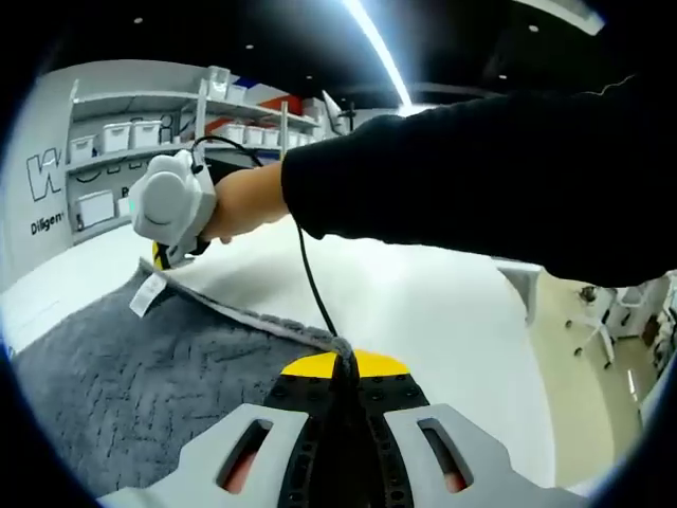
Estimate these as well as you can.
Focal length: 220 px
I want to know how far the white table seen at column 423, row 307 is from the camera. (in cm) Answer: Roughly 19.3 cm
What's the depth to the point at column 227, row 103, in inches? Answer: Roughly 80.8 in
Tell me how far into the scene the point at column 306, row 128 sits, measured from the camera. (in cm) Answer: Roughly 427.2 cm
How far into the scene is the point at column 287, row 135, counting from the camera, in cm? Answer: Roughly 333.1 cm
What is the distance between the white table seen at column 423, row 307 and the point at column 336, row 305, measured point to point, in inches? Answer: Roughly 3.1 in
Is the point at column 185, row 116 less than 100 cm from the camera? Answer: No
